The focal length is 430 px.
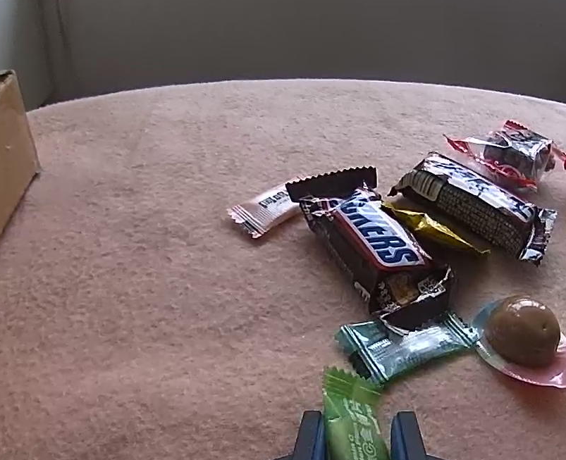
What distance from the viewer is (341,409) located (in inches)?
4.41

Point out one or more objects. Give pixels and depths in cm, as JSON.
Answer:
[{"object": "teal packet", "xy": [403, 345], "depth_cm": 13.7}, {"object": "white packet", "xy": [266, 208], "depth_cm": 19.3}, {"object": "light green candy", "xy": [359, 458], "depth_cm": 10.0}, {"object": "pink wrapper", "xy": [562, 369], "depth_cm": 12.1}]

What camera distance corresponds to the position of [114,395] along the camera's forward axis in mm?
127

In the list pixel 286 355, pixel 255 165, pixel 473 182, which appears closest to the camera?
pixel 286 355

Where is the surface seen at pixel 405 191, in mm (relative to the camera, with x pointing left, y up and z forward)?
(-58, 20, 204)

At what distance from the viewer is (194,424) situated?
120 millimetres

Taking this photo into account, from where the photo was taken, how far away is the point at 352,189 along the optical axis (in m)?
0.188

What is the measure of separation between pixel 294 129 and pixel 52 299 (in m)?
0.164

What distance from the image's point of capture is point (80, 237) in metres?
0.187

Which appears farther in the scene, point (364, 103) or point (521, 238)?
point (364, 103)

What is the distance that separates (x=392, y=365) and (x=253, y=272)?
0.066 metres

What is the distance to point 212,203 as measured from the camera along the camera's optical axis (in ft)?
0.665

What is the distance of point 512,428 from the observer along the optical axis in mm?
115

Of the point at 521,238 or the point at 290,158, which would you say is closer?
the point at 521,238

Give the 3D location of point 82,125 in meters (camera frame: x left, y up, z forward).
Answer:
(0.140, 0.077, 0.273)

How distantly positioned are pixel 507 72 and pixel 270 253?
2.679 ft

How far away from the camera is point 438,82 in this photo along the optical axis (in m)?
0.773

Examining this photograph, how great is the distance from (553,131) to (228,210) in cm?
26.5
